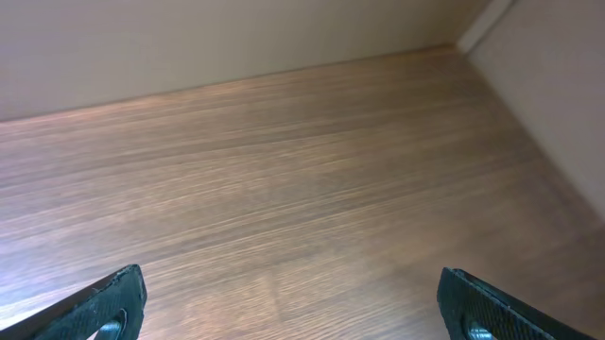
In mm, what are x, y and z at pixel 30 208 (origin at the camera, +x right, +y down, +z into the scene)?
(-303, 44, 342)

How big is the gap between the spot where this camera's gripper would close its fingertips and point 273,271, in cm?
26.8

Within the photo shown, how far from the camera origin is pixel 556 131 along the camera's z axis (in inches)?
19.48

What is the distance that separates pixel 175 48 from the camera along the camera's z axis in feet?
1.269

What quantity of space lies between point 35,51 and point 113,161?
0.140 m

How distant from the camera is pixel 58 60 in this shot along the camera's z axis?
0.344 m

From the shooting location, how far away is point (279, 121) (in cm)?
45.3

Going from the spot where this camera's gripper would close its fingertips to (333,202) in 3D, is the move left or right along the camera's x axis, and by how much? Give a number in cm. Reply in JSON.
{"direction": "right", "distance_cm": 4.4}

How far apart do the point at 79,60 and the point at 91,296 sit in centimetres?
38.5

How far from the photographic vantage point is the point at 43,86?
36.5 cm

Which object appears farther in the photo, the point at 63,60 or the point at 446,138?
the point at 446,138

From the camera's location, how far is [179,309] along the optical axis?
1.035ft

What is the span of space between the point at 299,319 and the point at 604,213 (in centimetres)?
48.6

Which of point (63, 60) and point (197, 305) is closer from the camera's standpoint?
point (197, 305)

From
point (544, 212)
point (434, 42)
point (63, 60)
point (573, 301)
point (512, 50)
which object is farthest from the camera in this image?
point (434, 42)

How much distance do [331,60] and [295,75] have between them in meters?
0.070

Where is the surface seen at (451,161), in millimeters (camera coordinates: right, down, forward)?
(231, -12, 465)

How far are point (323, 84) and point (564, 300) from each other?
0.439 meters

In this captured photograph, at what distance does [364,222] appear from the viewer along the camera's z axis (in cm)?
39.4

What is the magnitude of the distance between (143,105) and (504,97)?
0.610 meters

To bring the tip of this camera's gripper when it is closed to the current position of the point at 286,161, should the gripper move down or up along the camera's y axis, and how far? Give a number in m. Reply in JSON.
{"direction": "up", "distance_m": 0.046}

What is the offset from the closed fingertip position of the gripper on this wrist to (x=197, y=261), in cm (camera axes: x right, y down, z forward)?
(-11.4, 6.8, 24.6)

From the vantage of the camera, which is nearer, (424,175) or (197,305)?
(197,305)

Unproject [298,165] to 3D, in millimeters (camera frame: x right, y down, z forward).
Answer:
(-2, -4, 420)

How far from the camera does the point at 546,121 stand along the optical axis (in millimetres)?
505

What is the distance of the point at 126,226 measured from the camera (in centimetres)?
34.8

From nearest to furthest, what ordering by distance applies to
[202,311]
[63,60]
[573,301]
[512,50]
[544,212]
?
[202,311] → [63,60] → [573,301] → [544,212] → [512,50]
